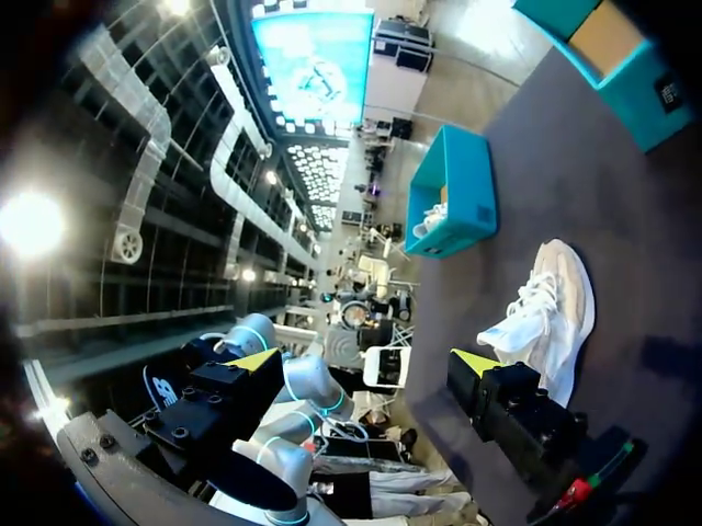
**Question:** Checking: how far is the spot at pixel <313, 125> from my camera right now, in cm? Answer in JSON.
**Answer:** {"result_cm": 594.6}

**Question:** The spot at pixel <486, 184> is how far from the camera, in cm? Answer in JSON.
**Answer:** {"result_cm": 50.1}

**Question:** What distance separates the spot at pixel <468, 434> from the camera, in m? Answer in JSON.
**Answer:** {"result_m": 0.421}

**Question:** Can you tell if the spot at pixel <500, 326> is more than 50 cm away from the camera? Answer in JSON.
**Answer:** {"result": false}

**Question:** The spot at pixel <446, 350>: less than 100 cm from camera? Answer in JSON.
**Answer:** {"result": true}

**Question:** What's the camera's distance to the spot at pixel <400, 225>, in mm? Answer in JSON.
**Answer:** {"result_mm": 4958}

